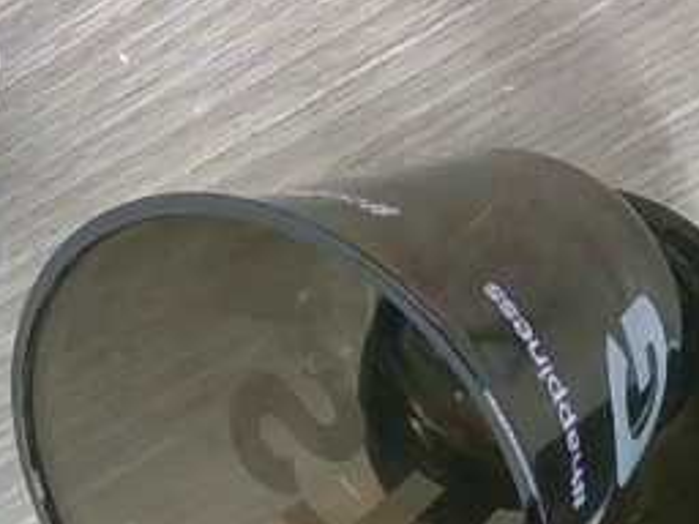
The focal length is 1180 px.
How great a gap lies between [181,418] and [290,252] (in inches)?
1.21

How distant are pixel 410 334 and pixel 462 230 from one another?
0.062 m

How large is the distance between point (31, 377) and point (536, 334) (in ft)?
0.221

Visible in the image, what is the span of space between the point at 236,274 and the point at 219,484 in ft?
0.110

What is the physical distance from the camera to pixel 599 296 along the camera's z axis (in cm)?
17.0

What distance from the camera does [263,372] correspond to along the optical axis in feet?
0.650

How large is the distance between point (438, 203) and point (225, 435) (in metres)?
0.056

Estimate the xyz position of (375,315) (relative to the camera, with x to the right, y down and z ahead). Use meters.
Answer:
(0.005, 0.010, 0.211)

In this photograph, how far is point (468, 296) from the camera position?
14.3 centimetres

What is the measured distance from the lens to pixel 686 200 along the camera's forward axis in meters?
0.329

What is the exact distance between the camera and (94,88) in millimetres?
361

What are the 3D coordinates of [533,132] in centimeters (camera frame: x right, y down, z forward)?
(5.3, -3.6, 33.6)

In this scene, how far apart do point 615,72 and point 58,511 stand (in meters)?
0.214

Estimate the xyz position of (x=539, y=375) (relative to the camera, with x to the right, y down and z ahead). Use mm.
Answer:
(23, 14, 144)

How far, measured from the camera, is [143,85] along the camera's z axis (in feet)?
1.173

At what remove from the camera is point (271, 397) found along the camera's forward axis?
0.651ft

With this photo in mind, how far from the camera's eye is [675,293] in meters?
0.201

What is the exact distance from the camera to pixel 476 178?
178mm
